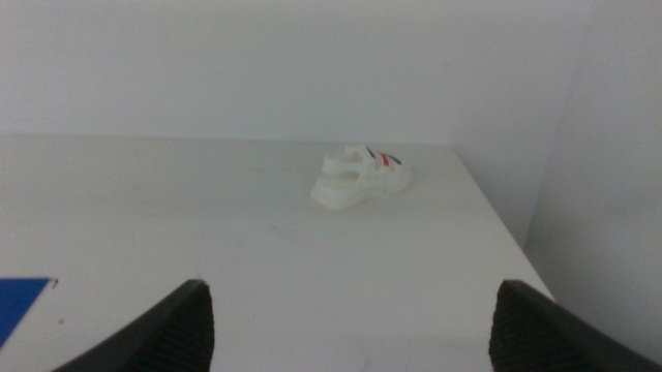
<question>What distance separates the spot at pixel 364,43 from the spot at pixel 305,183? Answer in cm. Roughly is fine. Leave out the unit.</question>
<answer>20</answer>
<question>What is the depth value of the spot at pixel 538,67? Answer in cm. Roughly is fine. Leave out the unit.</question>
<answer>62</answer>
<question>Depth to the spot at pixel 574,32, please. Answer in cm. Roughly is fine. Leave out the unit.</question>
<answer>60</answer>
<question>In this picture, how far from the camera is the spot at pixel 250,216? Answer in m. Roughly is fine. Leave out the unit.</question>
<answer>0.47</answer>
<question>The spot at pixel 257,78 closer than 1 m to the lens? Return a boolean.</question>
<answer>True</answer>
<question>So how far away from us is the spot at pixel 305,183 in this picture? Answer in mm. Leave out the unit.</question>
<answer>546</answer>
